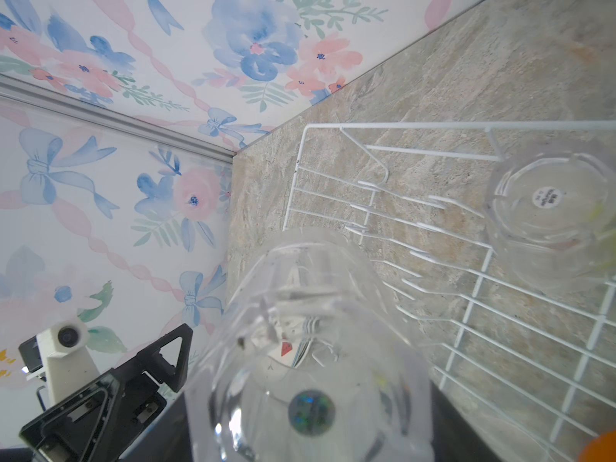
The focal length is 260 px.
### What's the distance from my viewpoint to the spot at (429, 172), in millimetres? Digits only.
318

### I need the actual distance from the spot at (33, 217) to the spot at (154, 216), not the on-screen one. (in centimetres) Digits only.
21.2

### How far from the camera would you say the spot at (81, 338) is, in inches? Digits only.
11.1

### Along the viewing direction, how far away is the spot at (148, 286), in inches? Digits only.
25.1

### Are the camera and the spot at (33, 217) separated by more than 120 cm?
No

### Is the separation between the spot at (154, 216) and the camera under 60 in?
Yes

